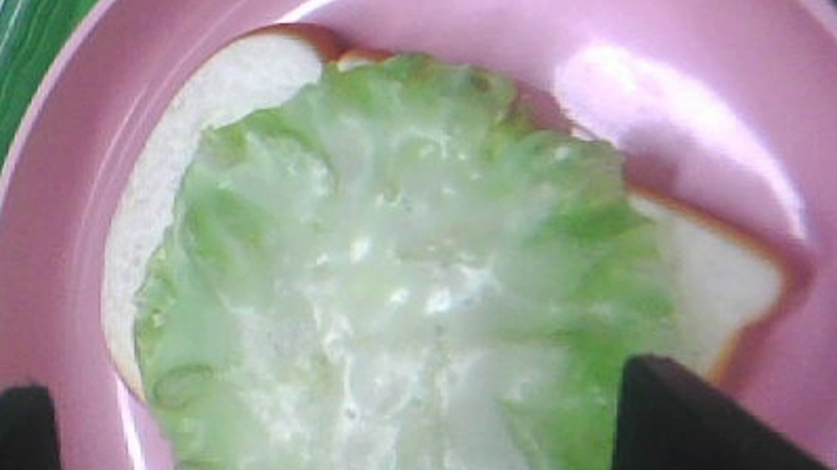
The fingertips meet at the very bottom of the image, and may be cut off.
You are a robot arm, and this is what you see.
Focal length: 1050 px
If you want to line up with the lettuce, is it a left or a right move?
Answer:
right
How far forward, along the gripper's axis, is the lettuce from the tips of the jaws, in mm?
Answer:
86
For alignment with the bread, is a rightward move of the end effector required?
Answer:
Yes
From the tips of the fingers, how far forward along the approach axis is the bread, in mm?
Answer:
73
